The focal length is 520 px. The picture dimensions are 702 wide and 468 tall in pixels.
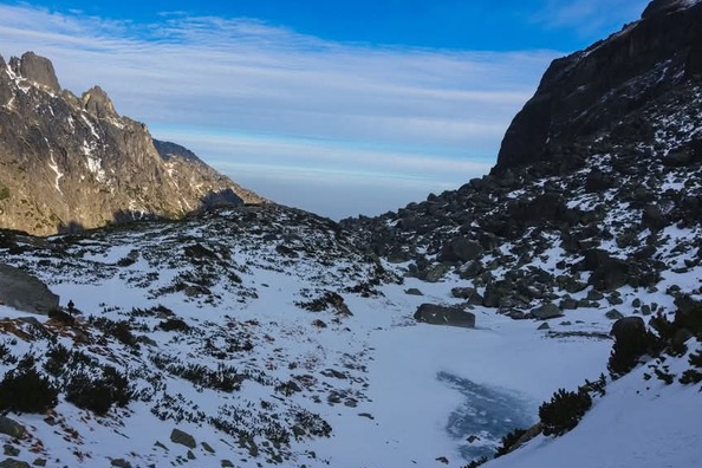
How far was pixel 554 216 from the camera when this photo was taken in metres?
50.1

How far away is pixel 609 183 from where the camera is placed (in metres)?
52.4

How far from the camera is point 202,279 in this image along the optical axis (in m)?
29.2

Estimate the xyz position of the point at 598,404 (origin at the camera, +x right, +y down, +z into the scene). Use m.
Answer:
(4.62, 3.20, 10.00)

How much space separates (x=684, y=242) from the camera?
37.7 metres

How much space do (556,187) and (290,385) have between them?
47507 millimetres

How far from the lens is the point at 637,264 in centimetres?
3608

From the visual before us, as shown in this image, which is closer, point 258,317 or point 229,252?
point 258,317

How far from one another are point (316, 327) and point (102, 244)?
810 inches

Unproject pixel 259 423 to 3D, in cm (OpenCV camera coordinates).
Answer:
(-229, 472, 1280)

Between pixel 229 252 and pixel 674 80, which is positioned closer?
pixel 229 252

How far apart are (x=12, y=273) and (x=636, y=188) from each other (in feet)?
161

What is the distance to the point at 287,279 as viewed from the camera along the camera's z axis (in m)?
35.3

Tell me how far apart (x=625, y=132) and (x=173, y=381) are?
6358 centimetres

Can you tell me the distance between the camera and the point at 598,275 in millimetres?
35663

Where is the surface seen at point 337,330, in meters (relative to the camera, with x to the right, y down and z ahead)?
(-0.74, 5.07, 27.37)

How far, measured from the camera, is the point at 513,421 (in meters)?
17.9

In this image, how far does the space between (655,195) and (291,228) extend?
1278 inches

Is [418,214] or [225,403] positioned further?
[418,214]

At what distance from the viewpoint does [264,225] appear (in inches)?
2019

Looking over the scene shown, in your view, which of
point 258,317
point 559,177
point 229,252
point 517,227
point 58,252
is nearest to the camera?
point 258,317

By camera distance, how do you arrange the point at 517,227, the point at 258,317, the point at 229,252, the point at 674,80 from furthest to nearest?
the point at 674,80, the point at 517,227, the point at 229,252, the point at 258,317

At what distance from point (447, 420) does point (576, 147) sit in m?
56.5
